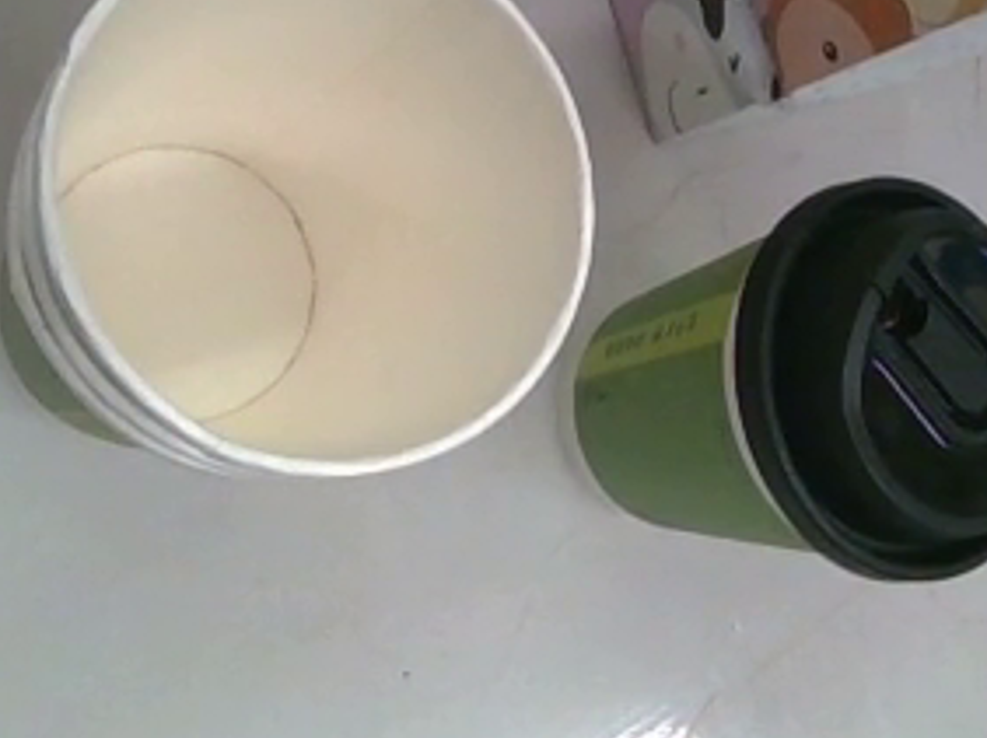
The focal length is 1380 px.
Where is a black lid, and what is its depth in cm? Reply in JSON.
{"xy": [897, 334], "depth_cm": 29.0}
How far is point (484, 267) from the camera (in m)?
0.249
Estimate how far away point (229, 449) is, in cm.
19.2
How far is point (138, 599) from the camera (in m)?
0.316
